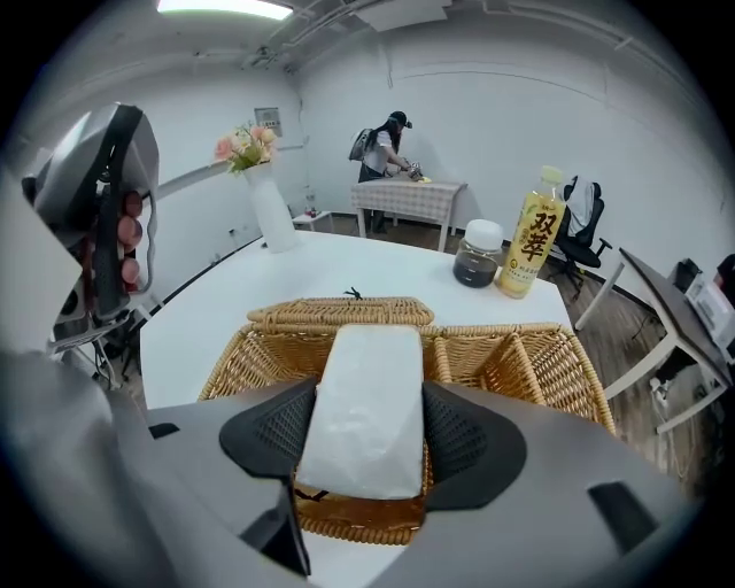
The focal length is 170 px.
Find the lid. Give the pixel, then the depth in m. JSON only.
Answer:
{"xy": [339, 309], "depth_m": 0.158}

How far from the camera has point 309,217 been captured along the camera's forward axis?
1.82 metres

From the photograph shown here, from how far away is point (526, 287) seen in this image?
0.724ft

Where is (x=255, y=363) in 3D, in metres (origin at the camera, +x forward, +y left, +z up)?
(0.146, 0.111, -0.065)

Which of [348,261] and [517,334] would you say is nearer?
[517,334]

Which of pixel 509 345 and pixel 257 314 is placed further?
pixel 257 314

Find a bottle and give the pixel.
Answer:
[535,248]

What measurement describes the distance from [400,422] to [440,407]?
2.0cm

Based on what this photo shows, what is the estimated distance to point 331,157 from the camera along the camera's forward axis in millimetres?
2356

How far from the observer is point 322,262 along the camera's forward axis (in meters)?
0.37

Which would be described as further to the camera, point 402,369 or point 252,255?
point 252,255

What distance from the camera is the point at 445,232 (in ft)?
4.57

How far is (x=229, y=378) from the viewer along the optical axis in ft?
0.38

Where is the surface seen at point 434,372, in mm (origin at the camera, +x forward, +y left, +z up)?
(111, -46, -53)

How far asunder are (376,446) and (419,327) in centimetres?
8.1

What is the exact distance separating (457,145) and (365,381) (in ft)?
8.24

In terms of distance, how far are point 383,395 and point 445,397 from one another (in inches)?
1.17

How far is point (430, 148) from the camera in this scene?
1675 millimetres

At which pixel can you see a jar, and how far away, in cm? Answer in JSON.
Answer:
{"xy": [476, 258], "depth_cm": 23.6}

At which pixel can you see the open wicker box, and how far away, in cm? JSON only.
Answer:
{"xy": [523, 369], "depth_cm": 9.3}

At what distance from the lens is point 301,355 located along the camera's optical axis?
0.528 ft

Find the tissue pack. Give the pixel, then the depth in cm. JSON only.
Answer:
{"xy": [369, 391], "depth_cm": 8.1}
